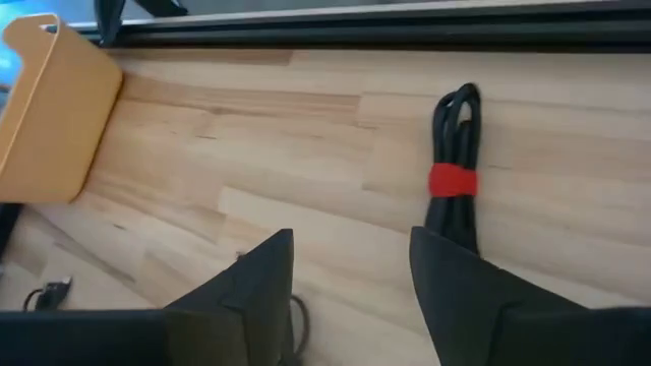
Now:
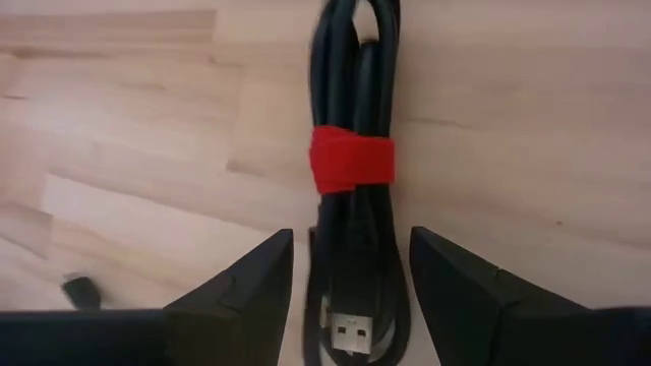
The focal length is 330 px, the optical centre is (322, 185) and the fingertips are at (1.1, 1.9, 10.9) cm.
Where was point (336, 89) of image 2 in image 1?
[447, 145]
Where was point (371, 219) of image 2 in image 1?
[465, 214]
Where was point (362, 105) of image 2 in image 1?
[462, 153]
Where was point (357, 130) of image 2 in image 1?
[460, 166]
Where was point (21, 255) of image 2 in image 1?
[198, 241]
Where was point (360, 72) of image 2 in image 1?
[462, 136]
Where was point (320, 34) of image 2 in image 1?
[441, 116]
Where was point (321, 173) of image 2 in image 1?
[438, 187]
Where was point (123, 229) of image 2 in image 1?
[281, 224]
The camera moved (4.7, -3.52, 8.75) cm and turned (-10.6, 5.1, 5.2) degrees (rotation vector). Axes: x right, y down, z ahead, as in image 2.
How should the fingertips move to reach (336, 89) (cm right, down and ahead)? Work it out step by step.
Match in image 1: (447, 145)
Lens distortion: small
With the camera's turn undone = (447, 145) rotated by (10.6, -5.1, -5.2) degrees = (412, 73)
Shift in x = 412 - 336 = 76 px
Pixels from centre = 412 - 322 = 90 px
Depth = (focal length · move right - pixels from centre · move ahead) / shift = (330 · 4.7 - 90 · 8.75) / 76 = (1551 - 787.5) / 76 = 763.5 / 76 = 10.0 cm
Right of the camera = (x - centre x) · depth / focal length = (336 - 322) · 10.0 / 330 = 0.4 cm
Down from the camera = (y - centre y) · depth / focal length = (89 - 185) · 10.0 / 330 = -2.9 cm
Offset = (right, down, depth) - fingertips = (0.4, -2.9, 10.0) - (1.1, 1.9, 10.9) = (-0.7, -4.8, -0.9) cm
Would the fingertips close on that exact spot? no
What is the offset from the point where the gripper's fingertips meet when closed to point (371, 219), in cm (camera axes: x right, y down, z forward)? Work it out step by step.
Match in image 1: (465, 214)
Lens distortion: small
With the camera's turn undone = (465, 214) rotated by (10.6, -5.1, -5.2) degrees = (431, 141)
Shift in y = 141 - 219 = -78 px
Pixels from centre = 141 - 185 = -44 px
Depth = (focal length · move down - pixels from centre · move ahead) / shift = (330 · (-3.52) - (-44) · 8.75) / (-78) = (-1161.6 - (-385)) / (-78) = -776.6 / (-78) = 10.0 cm
Right of the camera = (x - centre x) · depth / focal length = (371 - 322) · 10.0 / 330 = 1.5 cm
Down from the camera = (y - centre y) · depth / focal length = (219 - 185) · 10.0 / 330 = 1.0 cm
Offset = (right, down, depth) - fingertips = (1.5, 1.0, 10.0) - (1.1, 1.9, 10.9) = (0.4, -0.9, -0.9) cm
Would the fingertips close on that exact spot? maybe
